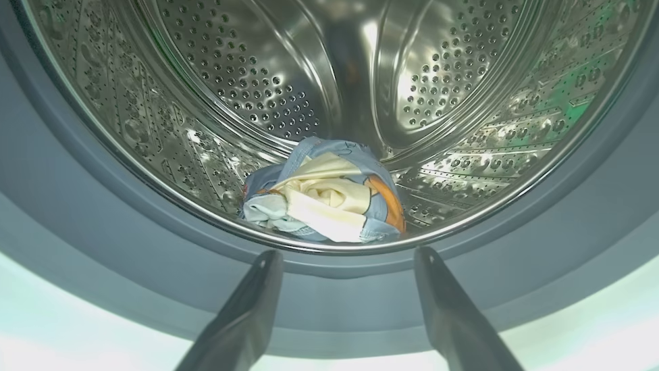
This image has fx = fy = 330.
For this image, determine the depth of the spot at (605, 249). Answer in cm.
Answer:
About 13.9 cm.
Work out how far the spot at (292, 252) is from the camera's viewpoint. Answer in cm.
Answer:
About 22.1 cm.
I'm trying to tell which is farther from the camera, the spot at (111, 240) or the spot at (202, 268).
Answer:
The spot at (202, 268).
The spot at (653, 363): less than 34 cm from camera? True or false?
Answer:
True.
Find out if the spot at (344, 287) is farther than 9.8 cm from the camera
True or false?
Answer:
True.
